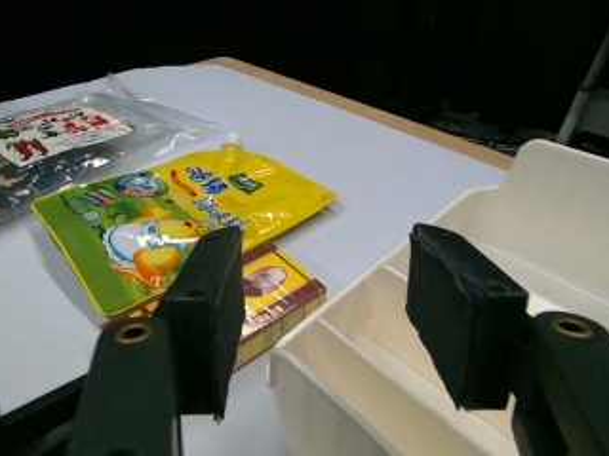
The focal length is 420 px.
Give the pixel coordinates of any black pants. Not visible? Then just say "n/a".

n/a

